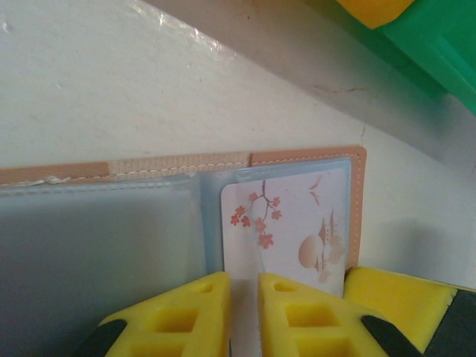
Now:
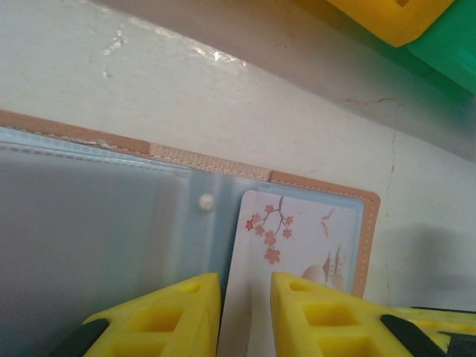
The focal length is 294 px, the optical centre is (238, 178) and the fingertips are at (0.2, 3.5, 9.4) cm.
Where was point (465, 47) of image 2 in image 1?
[445, 36]
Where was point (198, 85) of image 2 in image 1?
[136, 53]
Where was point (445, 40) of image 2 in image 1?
[424, 25]
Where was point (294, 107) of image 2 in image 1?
[254, 89]
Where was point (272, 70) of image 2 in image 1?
[231, 43]
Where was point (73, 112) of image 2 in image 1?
out of view
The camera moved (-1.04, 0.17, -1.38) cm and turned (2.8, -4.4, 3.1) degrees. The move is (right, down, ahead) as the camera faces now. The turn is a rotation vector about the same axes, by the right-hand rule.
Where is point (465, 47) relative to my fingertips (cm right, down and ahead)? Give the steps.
Same point in image 1: (445, 36)
Lens distortion: small
With the camera's turn undone = (445, 36) rotated by (-2.8, 4.4, -3.1) degrees = (467, 34)
Shift in y = 34 - 47 = -13 px
Pixels from centre = 34 - 178 = -144 px
Depth = (focal length * move down - pixels from centre * move ahead) / shift = (294 * 0.17 - (-144) * (-1.38)) / (-13) = (49.98 - 198.72) / (-13) = -148.74 / (-13) = 11.4 cm
Right of the camera = (x - centre x) * depth / focal length = (465 - 238) * 11.4 / 294 = 8.8 cm
Down from the camera = (y - centre y) * depth / focal length = (47 - 178) * 11.4 / 294 = -5.1 cm
Offset = (right, down, depth) - fingertips = (8.8, -5.1, 11.4) - (0.2, 3.5, 9.4) = (8.6, -8.6, 2.0) cm
Is that point where the fingertips would close? no
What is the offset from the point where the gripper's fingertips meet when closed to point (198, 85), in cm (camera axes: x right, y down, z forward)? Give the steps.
Same point in image 1: (136, 53)
Lens distortion: small
With the camera's turn undone = (136, 53) rotated by (-2.8, 4.4, -3.1) degrees = (156, 77)
Shift in x = 156 - 198 = -42 px
Pixels from centre = 156 - 238 = -82 px
Depth = (focal length * move right - pixels from centre * move ahead) / shift = (294 * (-1.04) - (-82) * (-1.38)) / (-42) = (-305.76 - 113.16) / (-42) = -418.92 / (-42) = 10.0 cm
Right of the camera = (x - centre x) * depth / focal length = (198 - 238) * 10.0 / 294 = -1.4 cm
Down from the camera = (y - centre y) * depth / focal length = (85 - 178) * 10.0 / 294 = -3.2 cm
Offset = (right, down, depth) - fingertips = (-1.4, -3.2, 10.0) - (0.2, 3.5, 9.4) = (-1.6, -6.7, 0.6) cm
Is that point where the fingertips would close? no
